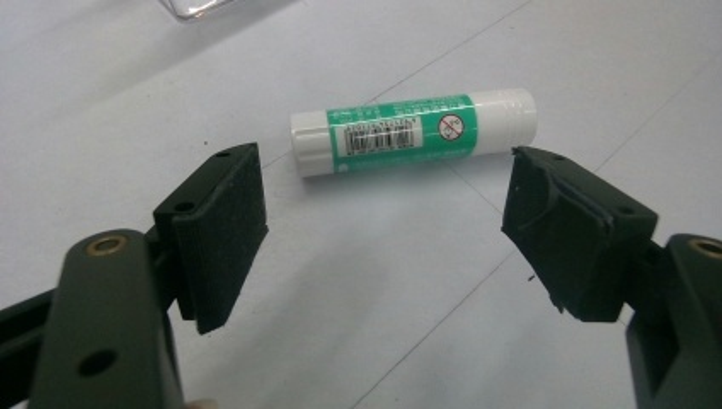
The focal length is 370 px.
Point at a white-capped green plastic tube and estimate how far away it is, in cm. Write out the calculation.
Pixel: (370, 137)
Edge pixels: (294, 146), (536, 117)
Apparent span = sqrt((536 - 294)^2 + (146 - 117)^2) = 244 px
Real span ≈ 9.5 cm
Depth = focal length * real span / apparent span = 370 * 9.5 / 244 = 14.4 cm
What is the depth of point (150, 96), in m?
0.173
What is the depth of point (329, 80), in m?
0.181
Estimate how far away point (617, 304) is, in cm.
7.9
